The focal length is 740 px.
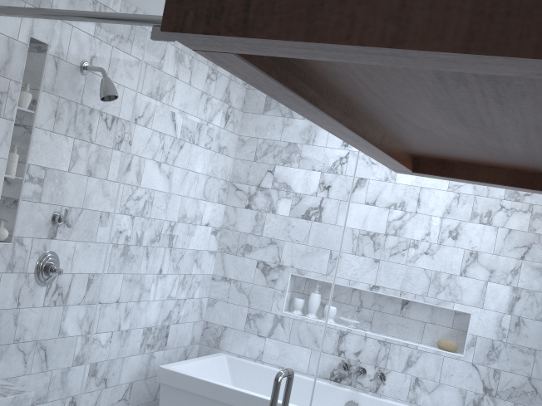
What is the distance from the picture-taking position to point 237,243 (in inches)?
264

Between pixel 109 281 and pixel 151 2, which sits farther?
pixel 109 281

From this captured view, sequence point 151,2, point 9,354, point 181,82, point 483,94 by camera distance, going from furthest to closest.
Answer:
1. point 181,82
2. point 9,354
3. point 151,2
4. point 483,94

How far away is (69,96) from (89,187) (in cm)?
90

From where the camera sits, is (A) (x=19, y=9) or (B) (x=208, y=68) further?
(B) (x=208, y=68)

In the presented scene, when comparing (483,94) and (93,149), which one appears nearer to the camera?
(483,94)

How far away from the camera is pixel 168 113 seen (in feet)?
22.1

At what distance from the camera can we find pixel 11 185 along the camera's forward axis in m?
5.81

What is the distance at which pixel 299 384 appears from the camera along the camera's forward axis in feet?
19.4

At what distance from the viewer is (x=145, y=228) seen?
610 cm

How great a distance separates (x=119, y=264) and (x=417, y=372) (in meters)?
2.54

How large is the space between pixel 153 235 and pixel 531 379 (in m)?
3.27

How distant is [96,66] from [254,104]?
1741 mm

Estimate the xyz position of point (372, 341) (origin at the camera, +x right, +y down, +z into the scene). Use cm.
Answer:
(82, 114, 607)

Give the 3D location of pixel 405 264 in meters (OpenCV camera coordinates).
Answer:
(1.15, 0.53, 6.42)

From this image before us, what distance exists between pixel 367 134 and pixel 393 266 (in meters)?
5.77

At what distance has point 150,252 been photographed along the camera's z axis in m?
6.05

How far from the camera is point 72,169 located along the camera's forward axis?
596cm

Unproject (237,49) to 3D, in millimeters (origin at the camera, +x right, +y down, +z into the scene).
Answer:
(-20, -91, 439)

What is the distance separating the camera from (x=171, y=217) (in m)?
6.35

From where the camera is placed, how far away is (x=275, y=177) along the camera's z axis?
7.00 metres

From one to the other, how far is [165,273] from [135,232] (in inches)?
16.8

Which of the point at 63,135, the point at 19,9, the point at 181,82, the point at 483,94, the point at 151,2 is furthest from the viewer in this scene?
the point at 181,82
